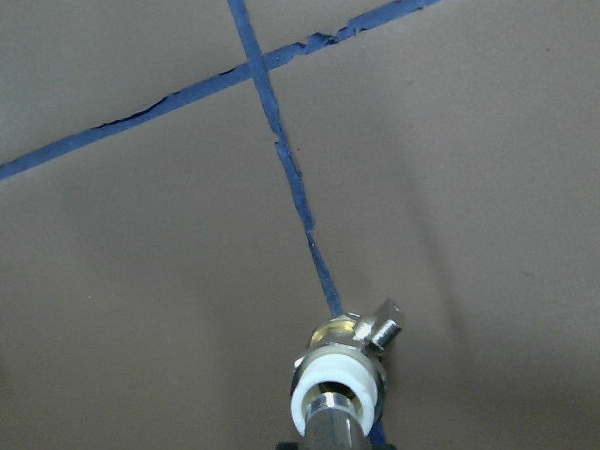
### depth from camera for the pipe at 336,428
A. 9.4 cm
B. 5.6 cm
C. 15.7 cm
C

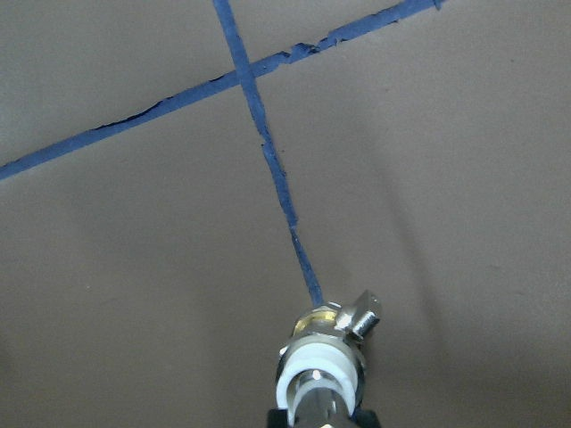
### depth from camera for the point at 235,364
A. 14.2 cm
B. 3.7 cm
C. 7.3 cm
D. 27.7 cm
D

